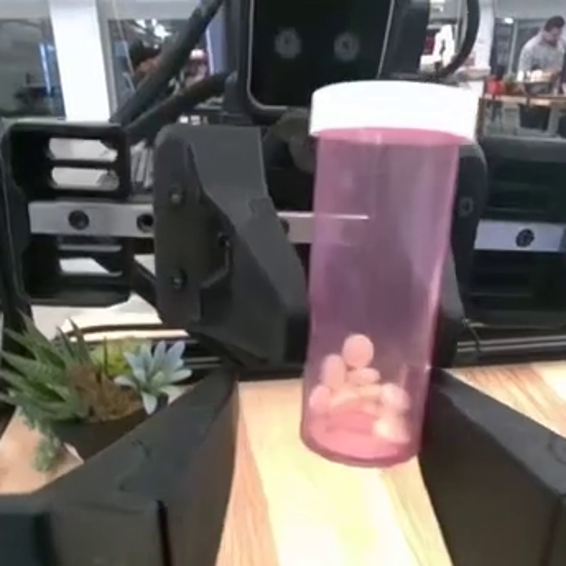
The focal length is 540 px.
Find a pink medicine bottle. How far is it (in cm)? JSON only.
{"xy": [390, 125], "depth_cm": 8.0}
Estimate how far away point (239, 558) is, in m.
0.357
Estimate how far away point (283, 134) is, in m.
0.165
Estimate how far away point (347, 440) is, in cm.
9.1
